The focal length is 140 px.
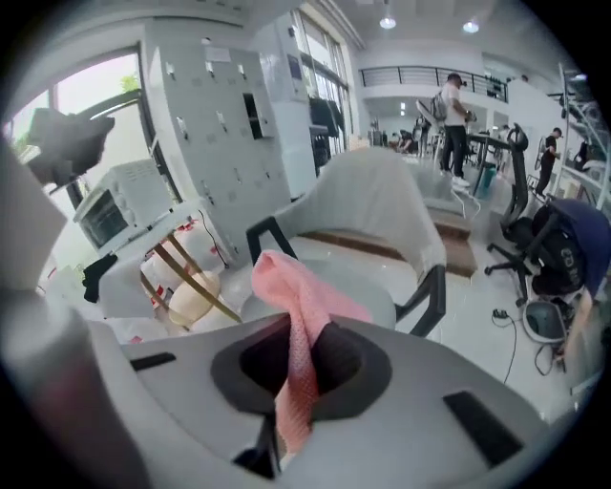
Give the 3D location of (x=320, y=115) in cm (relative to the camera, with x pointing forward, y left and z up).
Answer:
(209.6, -26.1, 231.2)

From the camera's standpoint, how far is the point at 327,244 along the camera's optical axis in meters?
1.300

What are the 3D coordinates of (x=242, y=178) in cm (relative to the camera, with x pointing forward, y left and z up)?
(105.0, 51.5, 52.2)

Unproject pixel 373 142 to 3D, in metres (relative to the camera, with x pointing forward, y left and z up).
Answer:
(4.292, -2.443, 3.601)

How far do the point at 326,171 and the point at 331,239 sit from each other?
0.846 metres

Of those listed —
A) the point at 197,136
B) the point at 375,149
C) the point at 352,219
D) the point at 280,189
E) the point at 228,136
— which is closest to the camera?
the point at 375,149

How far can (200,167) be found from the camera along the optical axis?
2.529 ft

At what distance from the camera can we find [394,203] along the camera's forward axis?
1.129 feet

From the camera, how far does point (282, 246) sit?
1.729 feet

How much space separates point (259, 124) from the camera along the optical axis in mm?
1005

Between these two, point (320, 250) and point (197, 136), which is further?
point (320, 250)

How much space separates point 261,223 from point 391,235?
390 millimetres

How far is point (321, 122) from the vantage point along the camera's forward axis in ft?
7.161

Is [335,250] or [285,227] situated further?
[335,250]

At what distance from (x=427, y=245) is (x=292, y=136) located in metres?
1.581

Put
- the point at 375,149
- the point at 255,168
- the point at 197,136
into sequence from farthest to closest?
the point at 255,168 → the point at 197,136 → the point at 375,149

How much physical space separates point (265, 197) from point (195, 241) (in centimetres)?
80.5

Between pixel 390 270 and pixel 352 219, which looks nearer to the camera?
pixel 352 219

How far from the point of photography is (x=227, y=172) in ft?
3.082

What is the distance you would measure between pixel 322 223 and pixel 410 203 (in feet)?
0.985

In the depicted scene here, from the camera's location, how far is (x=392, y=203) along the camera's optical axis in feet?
1.148

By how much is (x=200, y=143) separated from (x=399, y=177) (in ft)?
3.693

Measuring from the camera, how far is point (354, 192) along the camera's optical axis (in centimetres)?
43.1
